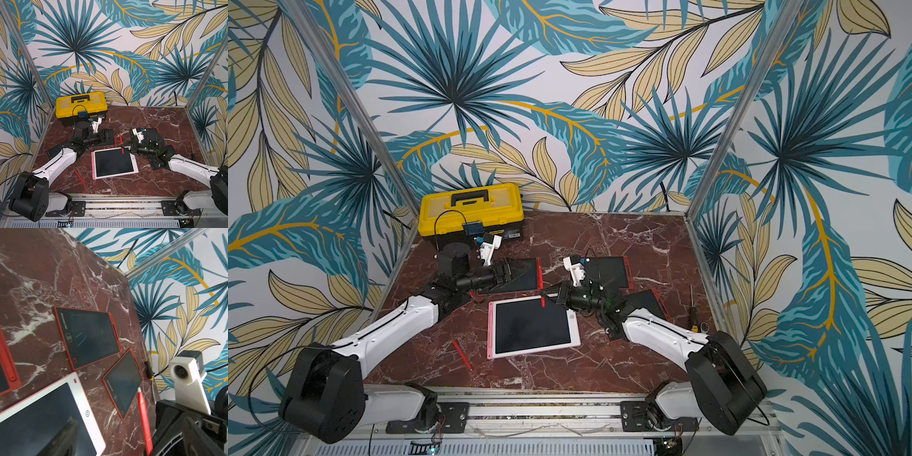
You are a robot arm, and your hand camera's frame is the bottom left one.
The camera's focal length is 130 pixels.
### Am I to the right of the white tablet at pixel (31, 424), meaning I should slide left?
Yes.

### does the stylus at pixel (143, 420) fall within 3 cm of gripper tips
No.

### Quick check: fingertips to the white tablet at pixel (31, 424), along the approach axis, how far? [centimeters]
7.6 cm or so.

